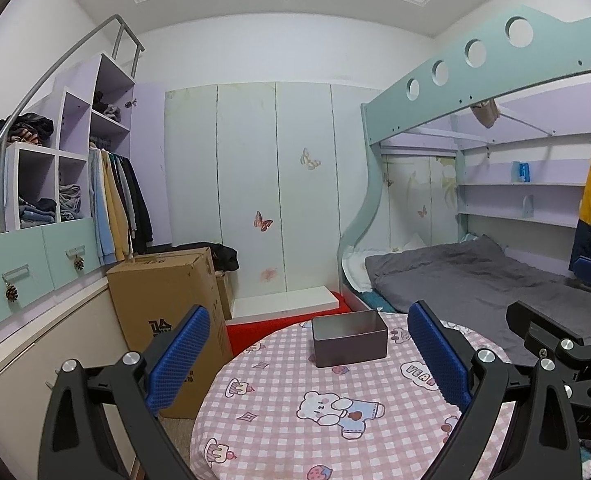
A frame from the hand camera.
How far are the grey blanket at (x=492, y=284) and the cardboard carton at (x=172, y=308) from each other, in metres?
They're about 1.51 metres apart.

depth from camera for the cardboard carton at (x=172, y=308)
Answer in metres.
Its depth is about 0.90 metres.

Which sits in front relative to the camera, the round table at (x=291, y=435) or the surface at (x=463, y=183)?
It's the round table at (x=291, y=435).

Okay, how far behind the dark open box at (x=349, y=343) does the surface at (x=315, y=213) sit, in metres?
About 1.25 metres.

